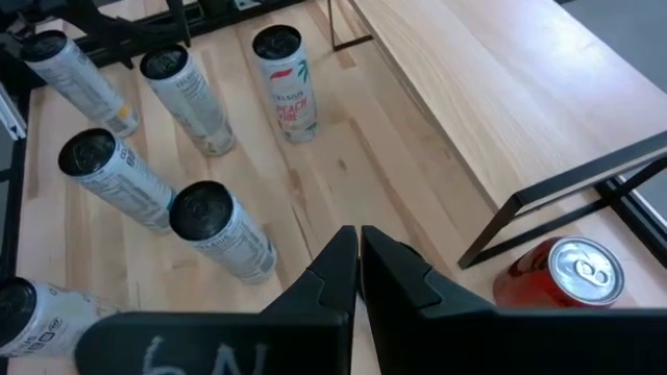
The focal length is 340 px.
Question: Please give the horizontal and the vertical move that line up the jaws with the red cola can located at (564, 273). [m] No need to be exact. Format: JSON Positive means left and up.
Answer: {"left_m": -0.18, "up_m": -0.11}

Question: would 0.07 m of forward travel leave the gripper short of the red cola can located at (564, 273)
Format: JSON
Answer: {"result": true}

